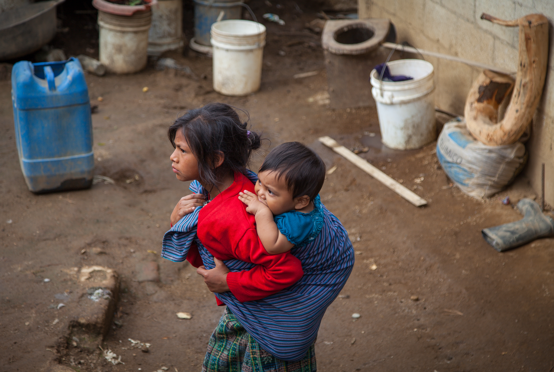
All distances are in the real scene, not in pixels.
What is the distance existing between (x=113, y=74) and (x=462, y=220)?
5493 millimetres

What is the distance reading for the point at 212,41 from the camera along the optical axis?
6277 mm

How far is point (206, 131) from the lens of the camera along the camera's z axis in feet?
4.75

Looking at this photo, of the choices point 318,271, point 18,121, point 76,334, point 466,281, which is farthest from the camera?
point 18,121

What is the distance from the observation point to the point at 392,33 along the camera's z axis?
6.02 metres

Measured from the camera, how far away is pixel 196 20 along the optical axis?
302 inches

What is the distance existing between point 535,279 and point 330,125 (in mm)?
3084

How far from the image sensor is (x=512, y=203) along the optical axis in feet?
12.7

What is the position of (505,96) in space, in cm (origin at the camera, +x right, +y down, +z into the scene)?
(202, -78, 402)

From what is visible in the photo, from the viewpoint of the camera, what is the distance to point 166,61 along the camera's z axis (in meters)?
7.22

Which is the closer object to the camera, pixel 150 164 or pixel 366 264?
pixel 366 264

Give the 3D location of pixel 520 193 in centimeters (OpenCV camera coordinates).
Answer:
(209, 6, 392)

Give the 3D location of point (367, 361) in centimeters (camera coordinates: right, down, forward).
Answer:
(51, 99, 257)

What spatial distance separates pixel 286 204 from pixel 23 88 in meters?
3.07

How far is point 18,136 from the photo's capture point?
3914 mm

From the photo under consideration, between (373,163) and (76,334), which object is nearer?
(76,334)

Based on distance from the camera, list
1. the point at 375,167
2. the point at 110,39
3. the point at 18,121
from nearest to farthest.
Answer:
the point at 18,121
the point at 375,167
the point at 110,39

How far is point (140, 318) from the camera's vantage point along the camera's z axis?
284cm

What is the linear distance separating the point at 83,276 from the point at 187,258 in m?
1.53

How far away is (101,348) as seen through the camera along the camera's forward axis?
2492mm

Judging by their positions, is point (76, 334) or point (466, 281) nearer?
point (76, 334)

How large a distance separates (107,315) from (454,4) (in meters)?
4.43

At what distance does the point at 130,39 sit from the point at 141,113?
148 centimetres
